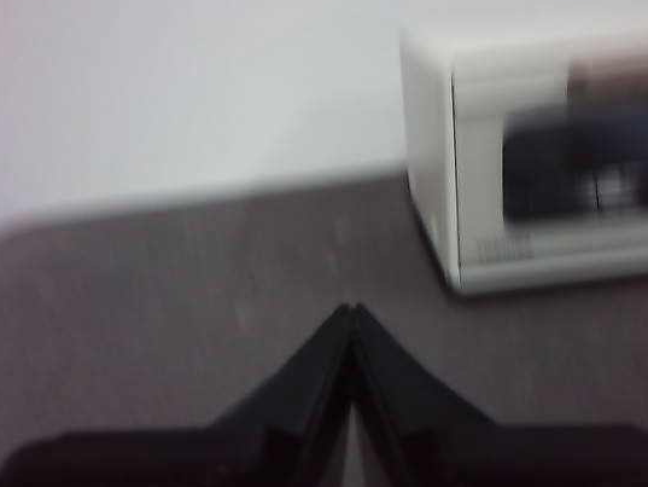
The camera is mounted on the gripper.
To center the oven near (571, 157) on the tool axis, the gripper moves 15.3 centimetres to the right and 2.7 centimetres down.
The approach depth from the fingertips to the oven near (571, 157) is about 26.6 centimetres.
